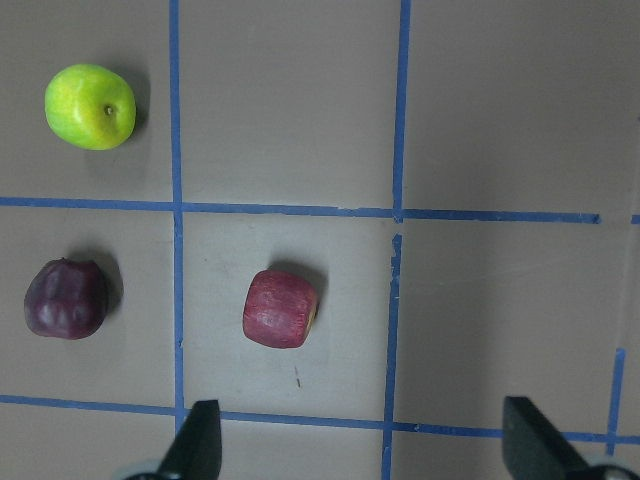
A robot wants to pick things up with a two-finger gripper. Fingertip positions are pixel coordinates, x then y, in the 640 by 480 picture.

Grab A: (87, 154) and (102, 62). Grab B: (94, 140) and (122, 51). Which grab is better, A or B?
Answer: A

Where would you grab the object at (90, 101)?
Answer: [[82, 152], [100, 61]]

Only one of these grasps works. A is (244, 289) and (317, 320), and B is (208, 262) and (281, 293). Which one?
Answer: A

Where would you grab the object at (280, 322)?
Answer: [[239, 296], [321, 320]]

